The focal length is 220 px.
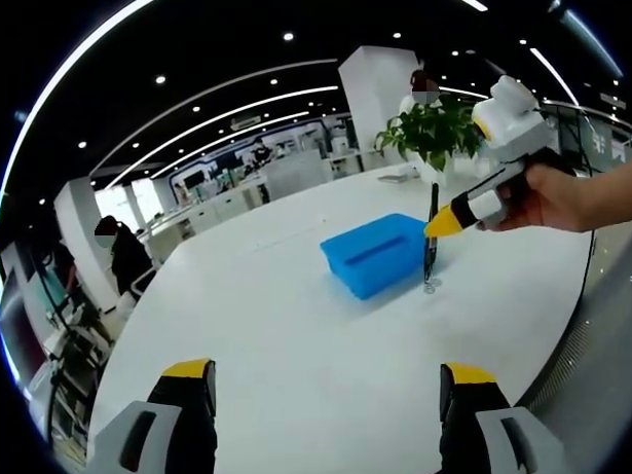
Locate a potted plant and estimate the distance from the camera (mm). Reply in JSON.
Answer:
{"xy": [431, 131], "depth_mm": 548}

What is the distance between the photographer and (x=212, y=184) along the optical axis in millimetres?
4582

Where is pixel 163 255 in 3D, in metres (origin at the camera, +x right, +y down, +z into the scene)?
(-2.358, 0.222, 2.755)

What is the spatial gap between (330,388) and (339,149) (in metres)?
3.63

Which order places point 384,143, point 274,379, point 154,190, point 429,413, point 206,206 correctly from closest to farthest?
point 429,413, point 274,379, point 384,143, point 206,206, point 154,190

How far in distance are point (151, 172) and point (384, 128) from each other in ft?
18.18

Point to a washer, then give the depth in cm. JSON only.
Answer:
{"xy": [430, 288], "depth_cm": 27.2}

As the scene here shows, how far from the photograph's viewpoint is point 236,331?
30.6 centimetres

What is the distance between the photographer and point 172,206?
468.8 cm

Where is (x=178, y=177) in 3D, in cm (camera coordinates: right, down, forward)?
(-351.2, -159.1, 459.9)

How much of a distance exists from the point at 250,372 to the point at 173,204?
19.219 feet

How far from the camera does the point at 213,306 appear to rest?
0.39 metres

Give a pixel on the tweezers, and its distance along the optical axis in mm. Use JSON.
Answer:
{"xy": [431, 240], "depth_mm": 224}

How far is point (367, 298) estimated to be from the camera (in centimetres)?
29.2

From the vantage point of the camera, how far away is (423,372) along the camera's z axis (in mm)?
167

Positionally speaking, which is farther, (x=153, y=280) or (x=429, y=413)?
(x=153, y=280)

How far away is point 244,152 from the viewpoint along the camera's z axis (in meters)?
4.79

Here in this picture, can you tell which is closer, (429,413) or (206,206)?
(429,413)

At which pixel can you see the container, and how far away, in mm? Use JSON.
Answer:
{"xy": [378, 254], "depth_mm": 383}

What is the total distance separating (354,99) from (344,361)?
3779 millimetres

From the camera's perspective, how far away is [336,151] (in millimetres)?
3451
